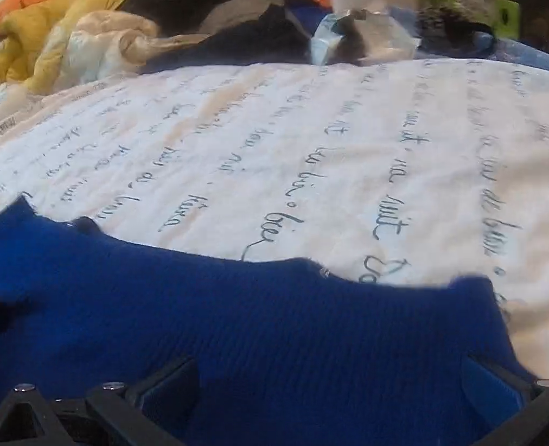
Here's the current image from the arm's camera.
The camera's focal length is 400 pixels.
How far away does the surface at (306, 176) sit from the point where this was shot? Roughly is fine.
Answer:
I'd estimate 11 in.
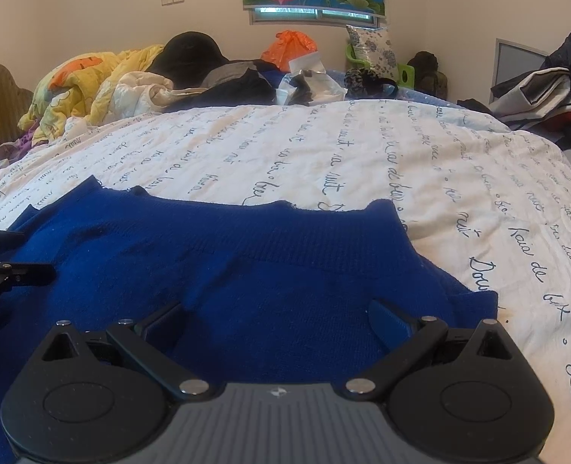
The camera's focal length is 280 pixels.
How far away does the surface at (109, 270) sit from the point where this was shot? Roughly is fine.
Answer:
I'd estimate 6 in.
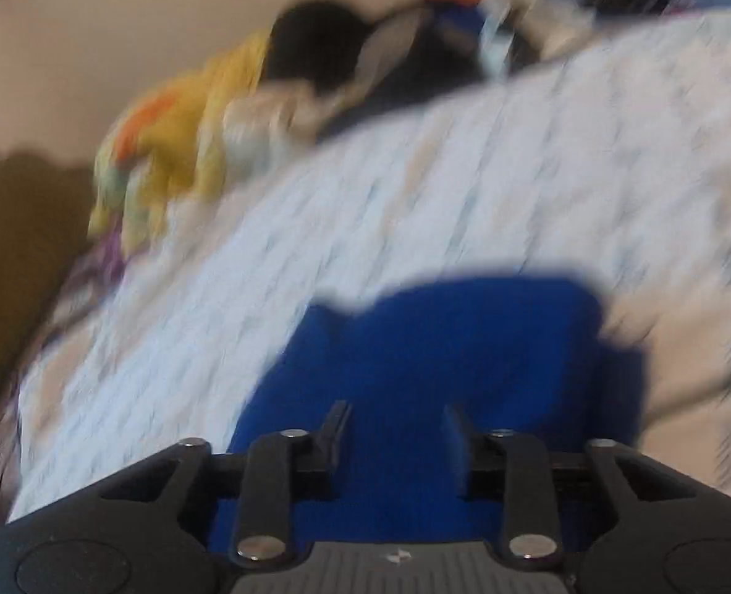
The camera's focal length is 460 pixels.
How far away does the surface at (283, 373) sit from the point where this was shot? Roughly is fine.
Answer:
I'd estimate 11 in.
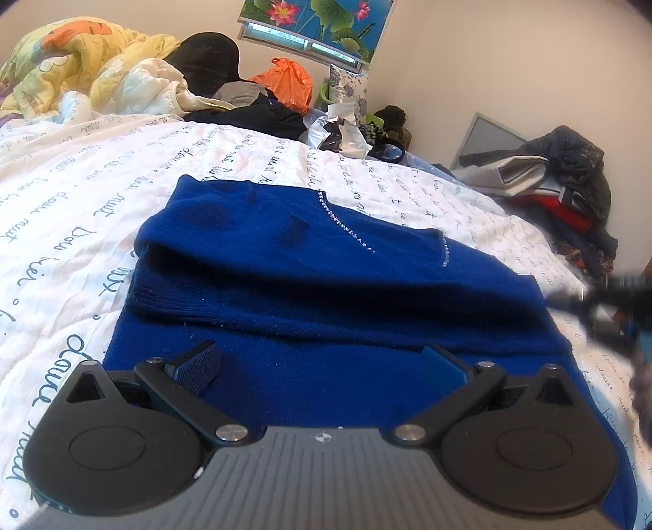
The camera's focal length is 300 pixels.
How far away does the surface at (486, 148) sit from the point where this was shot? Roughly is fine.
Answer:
I'd estimate 76 in.
